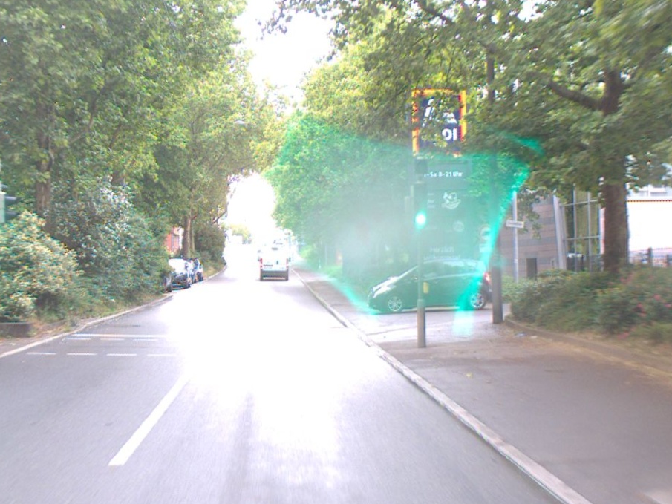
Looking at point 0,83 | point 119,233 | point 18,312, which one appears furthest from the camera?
point 119,233

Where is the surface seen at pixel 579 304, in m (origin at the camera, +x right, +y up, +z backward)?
(4.75, -0.99, -23.55)

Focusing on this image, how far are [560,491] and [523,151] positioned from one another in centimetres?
1575

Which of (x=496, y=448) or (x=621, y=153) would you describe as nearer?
(x=496, y=448)

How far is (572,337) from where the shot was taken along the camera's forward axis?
21697mm

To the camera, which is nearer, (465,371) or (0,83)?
(465,371)

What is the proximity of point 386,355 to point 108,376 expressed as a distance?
254 inches

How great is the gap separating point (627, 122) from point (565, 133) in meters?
2.64

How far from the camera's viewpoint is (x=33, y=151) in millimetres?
28690

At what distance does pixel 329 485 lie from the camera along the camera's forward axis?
8.70 metres

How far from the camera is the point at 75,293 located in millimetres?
30214

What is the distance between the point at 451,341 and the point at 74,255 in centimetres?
980

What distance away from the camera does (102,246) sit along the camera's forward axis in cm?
3699

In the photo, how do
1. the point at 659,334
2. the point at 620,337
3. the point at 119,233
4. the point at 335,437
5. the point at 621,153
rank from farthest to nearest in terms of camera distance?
the point at 119,233 > the point at 621,153 > the point at 620,337 > the point at 659,334 > the point at 335,437

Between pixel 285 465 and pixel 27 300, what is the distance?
17.1 meters

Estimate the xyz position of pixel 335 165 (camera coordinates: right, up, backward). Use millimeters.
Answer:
(-34, 3525, -51078)

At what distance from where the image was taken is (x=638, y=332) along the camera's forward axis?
19.6 metres

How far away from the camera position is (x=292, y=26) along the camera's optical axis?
2555cm

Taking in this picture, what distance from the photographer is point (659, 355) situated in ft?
56.6

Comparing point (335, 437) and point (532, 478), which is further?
point (335, 437)

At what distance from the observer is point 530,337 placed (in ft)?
77.4

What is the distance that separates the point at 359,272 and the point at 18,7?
41.2 meters

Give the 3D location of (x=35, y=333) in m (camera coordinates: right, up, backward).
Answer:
(-6.35, -1.65, -25.15)
